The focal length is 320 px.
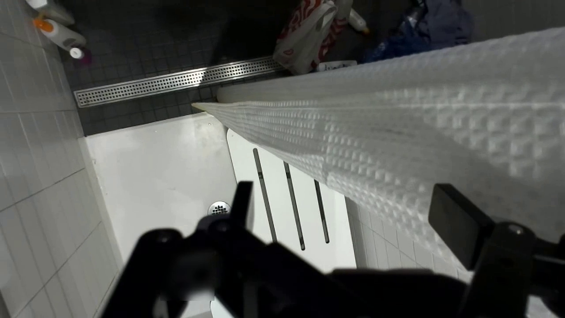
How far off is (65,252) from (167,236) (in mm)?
1096

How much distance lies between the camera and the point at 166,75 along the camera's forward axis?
4.513 ft

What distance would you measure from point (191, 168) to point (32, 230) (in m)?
0.632

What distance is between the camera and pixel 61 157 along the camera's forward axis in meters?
1.095

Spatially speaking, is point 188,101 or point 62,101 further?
point 188,101

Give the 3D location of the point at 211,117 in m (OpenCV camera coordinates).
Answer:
(-0.307, -0.178, 1.387)

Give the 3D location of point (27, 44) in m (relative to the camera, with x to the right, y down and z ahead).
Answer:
(-0.823, -0.367, 1.044)

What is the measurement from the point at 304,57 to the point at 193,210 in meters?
0.805

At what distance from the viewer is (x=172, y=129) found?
1.371m

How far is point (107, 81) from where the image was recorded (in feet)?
4.366

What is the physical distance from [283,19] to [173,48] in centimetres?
49.3

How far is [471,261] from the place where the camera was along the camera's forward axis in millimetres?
127

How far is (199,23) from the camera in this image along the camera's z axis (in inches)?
54.21

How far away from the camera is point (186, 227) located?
1429 millimetres

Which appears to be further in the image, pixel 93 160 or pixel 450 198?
pixel 93 160

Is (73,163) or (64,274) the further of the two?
(73,163)

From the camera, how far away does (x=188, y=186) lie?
55.46 inches
